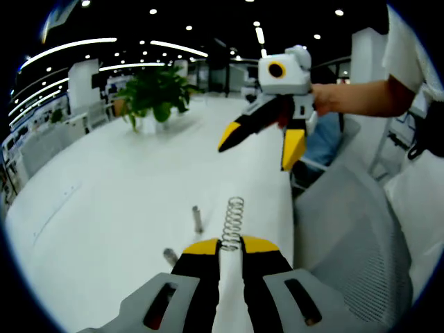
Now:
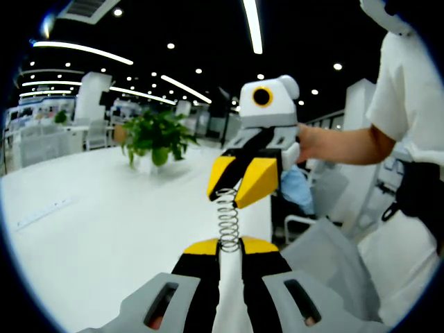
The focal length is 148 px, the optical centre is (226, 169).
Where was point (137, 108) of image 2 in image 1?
[132, 79]
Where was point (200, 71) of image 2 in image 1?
[190, 27]
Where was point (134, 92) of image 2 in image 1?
[125, 65]
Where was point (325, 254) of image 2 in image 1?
[351, 195]
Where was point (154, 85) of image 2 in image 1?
[145, 53]
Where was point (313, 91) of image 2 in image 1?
[315, 35]
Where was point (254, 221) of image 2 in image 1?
[270, 162]
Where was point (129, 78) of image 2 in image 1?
[117, 54]
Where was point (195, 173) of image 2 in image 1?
[203, 122]
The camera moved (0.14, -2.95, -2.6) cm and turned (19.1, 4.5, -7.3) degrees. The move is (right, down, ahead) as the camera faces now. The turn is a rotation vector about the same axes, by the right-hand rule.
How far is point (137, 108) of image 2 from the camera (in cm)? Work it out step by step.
In image 1: (132, 79)
Lens distortion: too large to triangulate
Estimated depth ≈ 472.9 cm
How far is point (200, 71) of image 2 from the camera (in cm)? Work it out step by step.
In image 1: (190, 27)
Lens distortion: too large to triangulate
Estimated depth ≈ 383.6 cm
